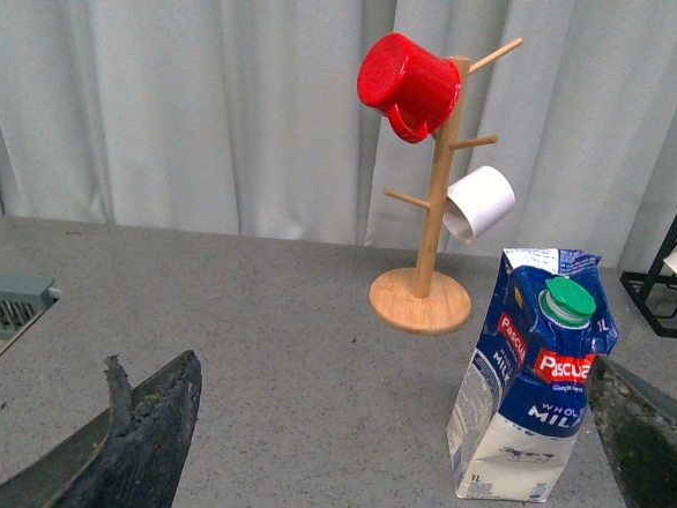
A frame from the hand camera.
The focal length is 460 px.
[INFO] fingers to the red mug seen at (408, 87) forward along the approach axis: 35.3 centimetres.
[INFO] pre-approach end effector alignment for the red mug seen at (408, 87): Right 4.4 centimetres, then up 1.6 centimetres.
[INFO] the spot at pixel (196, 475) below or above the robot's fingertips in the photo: Below.
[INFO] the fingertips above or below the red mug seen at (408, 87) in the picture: Below.
